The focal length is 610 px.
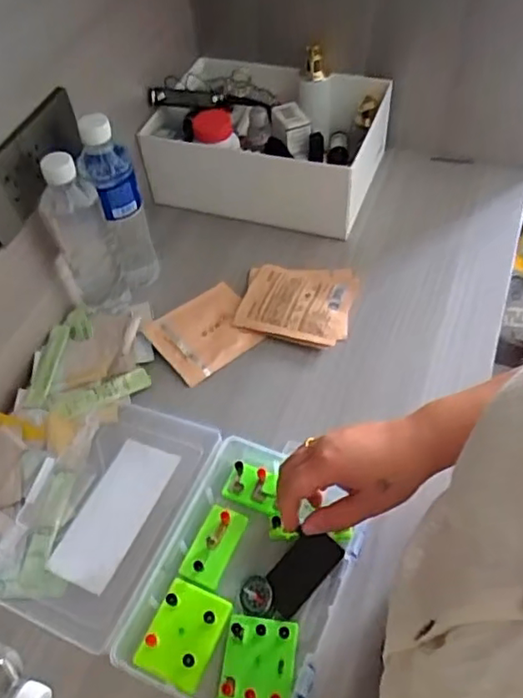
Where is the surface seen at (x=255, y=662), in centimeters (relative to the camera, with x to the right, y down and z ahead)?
(-0.5, 26.2, 49.8)

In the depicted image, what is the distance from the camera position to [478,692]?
237 millimetres

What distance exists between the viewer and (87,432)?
2.097ft

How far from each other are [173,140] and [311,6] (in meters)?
0.524

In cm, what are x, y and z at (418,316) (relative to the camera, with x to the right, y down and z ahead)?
(18.7, -3.8, 72.9)

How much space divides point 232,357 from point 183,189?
277 mm

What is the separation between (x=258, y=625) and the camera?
0.507 metres

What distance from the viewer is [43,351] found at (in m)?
0.700

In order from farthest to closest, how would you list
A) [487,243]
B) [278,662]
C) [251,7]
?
[251,7]
[487,243]
[278,662]

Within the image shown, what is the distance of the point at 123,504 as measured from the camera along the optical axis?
592 millimetres

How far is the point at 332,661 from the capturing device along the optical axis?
0.495 m

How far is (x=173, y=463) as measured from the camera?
0.605 meters

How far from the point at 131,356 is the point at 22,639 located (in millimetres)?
316

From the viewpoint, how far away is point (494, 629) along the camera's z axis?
253 millimetres

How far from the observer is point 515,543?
0.265 metres

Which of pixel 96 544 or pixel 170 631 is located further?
pixel 96 544

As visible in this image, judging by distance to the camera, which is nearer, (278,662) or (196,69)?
(278,662)

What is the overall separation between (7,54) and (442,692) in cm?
59.0

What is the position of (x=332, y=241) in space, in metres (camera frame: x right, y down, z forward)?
(0.095, -0.143, 0.819)

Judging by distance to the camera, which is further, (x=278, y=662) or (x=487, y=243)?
(x=487, y=243)

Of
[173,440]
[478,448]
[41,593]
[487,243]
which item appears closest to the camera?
[478,448]

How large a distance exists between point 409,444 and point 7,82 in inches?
19.20

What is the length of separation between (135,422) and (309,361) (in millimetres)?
208
